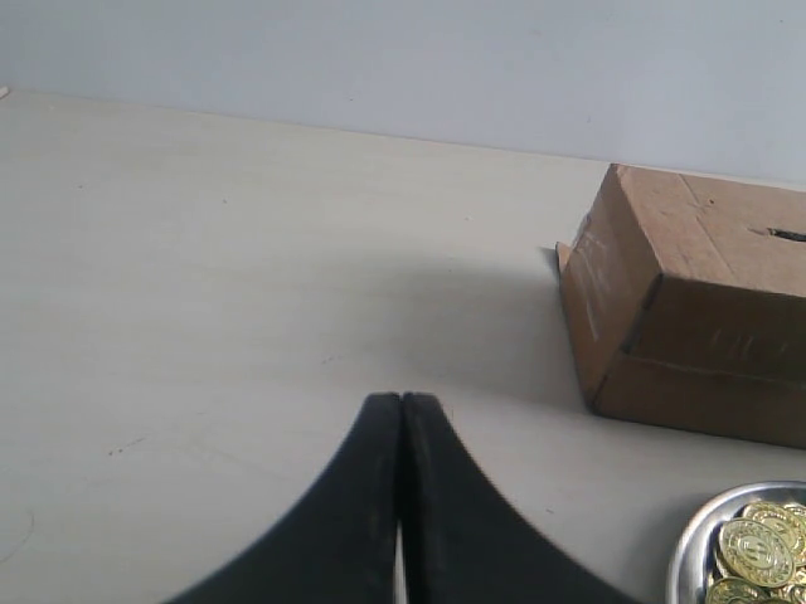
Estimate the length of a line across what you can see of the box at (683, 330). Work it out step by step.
Real span ≈ 16.3 cm
Edges: (670, 427), (706, 178)
Span in the image = √((706 - 670)² + (427 - 178)²) = 252 px
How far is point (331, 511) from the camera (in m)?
0.08
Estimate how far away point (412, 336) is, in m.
0.41
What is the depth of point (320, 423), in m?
0.34
